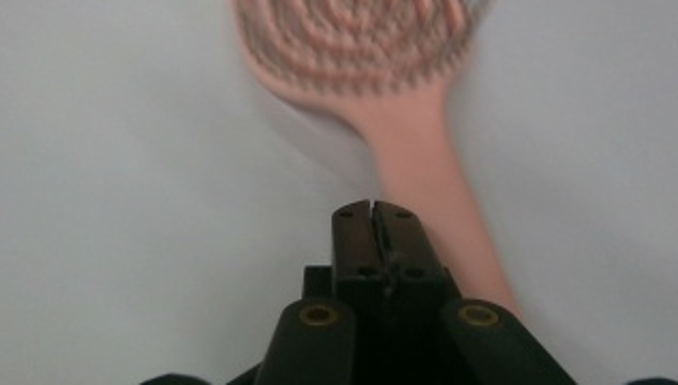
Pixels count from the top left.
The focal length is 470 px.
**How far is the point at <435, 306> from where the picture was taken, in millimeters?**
I'd estimate 74 mm.

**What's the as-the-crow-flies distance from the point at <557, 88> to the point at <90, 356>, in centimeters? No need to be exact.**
I get 16 cm.

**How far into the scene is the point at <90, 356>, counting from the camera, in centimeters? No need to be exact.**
Roughly 12 cm.

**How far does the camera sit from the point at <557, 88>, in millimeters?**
154 mm.

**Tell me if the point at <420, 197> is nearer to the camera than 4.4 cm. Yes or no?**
no

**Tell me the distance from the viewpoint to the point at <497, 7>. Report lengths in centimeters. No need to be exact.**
Approximately 16 cm.

